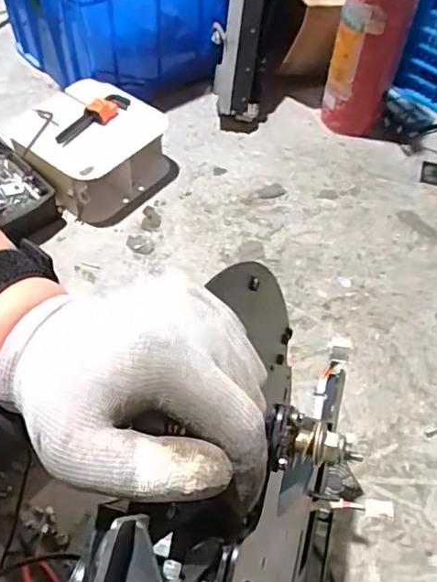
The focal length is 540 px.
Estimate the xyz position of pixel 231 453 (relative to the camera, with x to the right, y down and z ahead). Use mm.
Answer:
(5, 62, 207)

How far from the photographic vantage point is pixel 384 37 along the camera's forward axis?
3.514 feet

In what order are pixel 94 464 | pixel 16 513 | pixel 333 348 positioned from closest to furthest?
pixel 94 464, pixel 333 348, pixel 16 513

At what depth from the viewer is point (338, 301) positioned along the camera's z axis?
96.3 centimetres

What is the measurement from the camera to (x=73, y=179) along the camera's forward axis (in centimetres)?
99.7

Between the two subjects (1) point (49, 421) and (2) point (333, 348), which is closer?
(1) point (49, 421)

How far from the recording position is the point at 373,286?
98.2cm

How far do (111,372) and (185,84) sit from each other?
1.192 m

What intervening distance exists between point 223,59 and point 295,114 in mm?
204

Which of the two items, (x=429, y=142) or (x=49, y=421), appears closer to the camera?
(x=49, y=421)

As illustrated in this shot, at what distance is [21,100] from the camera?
125.4cm

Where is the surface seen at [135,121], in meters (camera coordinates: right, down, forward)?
(-0.163, -0.332, 1.068)

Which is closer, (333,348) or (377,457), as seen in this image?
(333,348)

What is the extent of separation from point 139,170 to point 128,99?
0.465 ft

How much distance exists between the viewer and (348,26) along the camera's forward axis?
42.03 inches

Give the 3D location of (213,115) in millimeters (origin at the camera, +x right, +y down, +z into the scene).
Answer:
(-11, -401, 1253)

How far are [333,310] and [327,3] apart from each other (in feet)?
2.146

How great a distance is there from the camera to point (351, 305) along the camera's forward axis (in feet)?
3.141

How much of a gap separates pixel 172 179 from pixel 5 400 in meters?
0.923

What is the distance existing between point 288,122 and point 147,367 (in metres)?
1.144

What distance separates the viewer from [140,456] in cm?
19.6

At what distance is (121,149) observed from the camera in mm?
1013

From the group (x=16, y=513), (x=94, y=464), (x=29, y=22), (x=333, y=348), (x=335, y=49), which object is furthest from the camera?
(x=29, y=22)
